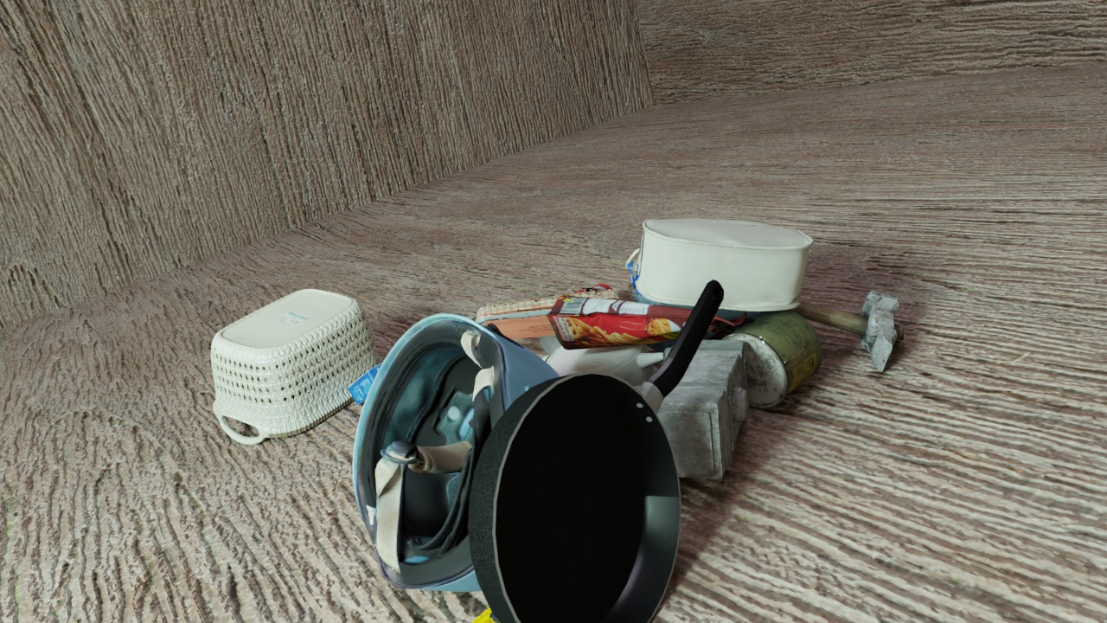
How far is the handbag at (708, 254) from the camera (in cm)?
90.6
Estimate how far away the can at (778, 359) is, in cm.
86.6
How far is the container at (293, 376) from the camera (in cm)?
116.2
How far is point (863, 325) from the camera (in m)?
0.91
